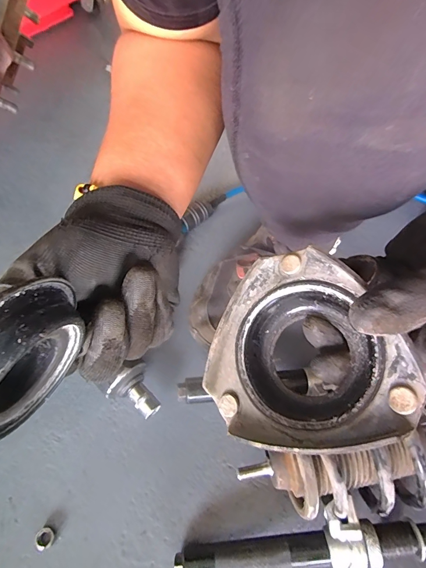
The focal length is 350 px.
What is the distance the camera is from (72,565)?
1.240ft

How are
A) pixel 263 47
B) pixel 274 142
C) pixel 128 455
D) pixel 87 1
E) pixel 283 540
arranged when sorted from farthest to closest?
pixel 87 1 → pixel 128 455 → pixel 283 540 → pixel 274 142 → pixel 263 47

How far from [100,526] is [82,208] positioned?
37.6cm

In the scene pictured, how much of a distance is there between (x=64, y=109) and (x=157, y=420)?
64.5cm

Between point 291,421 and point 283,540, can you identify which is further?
point 283,540

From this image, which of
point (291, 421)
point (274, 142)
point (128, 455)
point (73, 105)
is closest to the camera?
point (274, 142)

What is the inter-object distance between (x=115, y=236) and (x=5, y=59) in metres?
0.305

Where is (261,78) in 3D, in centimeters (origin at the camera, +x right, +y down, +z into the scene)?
(2.2, -9.5, 16.0)

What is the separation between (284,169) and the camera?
8.04 inches

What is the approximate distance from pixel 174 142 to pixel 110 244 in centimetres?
10.7

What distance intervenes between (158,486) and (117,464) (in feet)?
0.191

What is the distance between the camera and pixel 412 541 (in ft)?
1.141

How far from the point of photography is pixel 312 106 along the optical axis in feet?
0.505

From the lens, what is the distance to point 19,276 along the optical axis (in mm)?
185

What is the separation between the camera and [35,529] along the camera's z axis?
1.288 feet

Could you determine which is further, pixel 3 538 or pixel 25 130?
pixel 25 130

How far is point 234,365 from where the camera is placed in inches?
9.47

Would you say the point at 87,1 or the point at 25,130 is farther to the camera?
the point at 87,1

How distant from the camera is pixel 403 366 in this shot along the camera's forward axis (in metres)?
0.189

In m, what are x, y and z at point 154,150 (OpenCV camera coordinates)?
(-0.043, -0.097, 0.252)

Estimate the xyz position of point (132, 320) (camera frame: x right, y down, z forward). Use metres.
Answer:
(-0.047, 0.022, 0.206)

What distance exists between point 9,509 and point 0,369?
1.261 ft

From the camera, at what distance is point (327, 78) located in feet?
0.464
